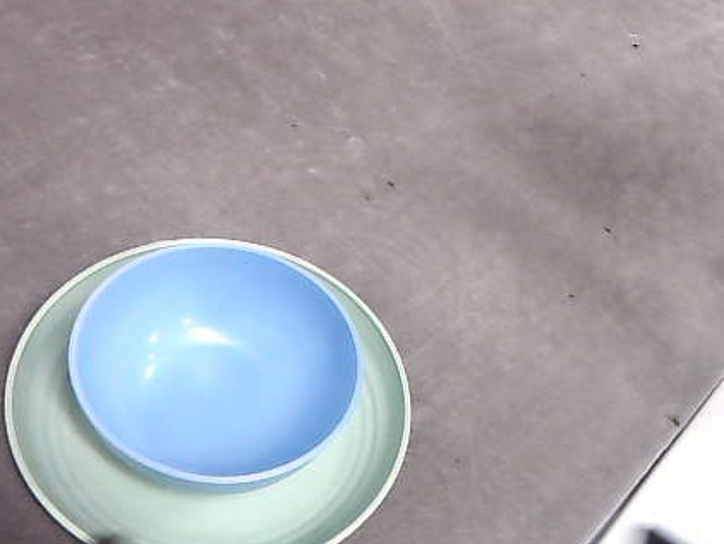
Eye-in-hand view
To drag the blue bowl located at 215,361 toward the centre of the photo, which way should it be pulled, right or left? Right
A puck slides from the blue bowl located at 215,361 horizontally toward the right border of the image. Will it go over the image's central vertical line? Yes
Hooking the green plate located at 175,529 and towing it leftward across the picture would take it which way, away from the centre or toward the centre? Away from the centre
